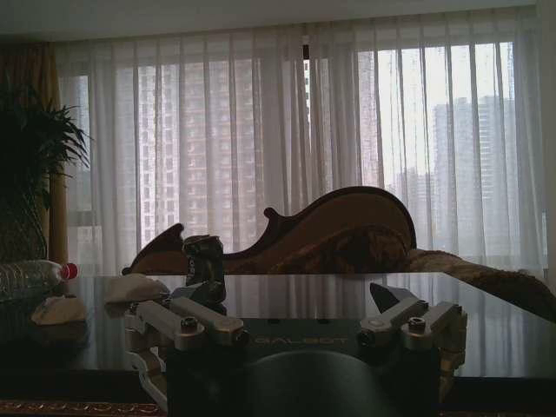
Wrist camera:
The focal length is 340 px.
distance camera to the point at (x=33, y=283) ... 1.8 feet
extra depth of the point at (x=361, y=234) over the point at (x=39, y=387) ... 4.5 feet
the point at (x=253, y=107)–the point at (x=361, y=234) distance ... 4.6 feet
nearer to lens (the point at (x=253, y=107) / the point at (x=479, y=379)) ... the point at (x=479, y=379)
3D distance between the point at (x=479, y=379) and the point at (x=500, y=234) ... 8.5 feet
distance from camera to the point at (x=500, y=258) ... 7.9 feet
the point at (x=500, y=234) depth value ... 7.9 feet
